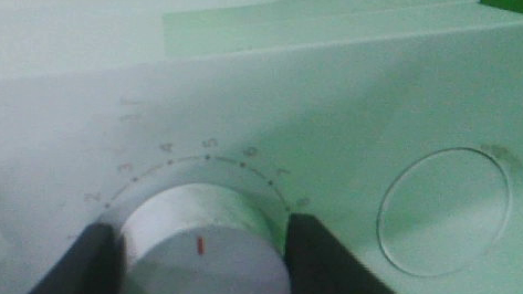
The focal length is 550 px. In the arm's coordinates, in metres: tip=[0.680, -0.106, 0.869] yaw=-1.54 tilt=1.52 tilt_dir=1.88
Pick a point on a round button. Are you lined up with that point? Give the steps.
Round button: at (442, 213)
Going straight down, the gripper lands at: (191, 263)
Offset right in the picture ~ -0.009 m (measured in the arm's xy plane; from this camera angle, the point appears right of the landing spot)
Offset up in the picture ~ 0.003 m
Picture right, in the arm's axes = (cos(yaw), sin(yaw)) = (cos(-1.54), sin(-1.54)) = (0.031, -1.000)
Picture up, in the arm's axes = (-sin(yaw), cos(yaw)) = (1.000, 0.031)
Move = offset right * picture right + offset up * picture up = -0.009 * (0.031, -1.000) + 0.003 * (1.000, 0.031) = (0.003, 0.009) m
Goal = tip + move = (0.680, -0.106) + (0.003, 0.009) = (0.683, -0.097) m
Length of the move = sqrt(0.003**2 + 0.009**2) = 0.009 m
Lined up (within 0.02 m)? 0.009 < 0.02, so yes
